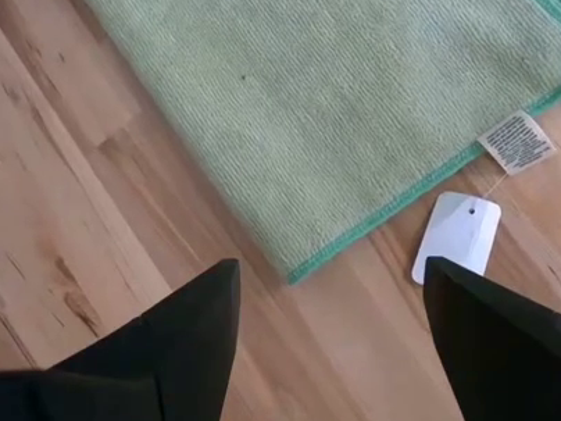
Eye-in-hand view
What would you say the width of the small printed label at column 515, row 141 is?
Around 29 millimeters across.

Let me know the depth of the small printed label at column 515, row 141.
It's roughly 231 millimeters from the lens.

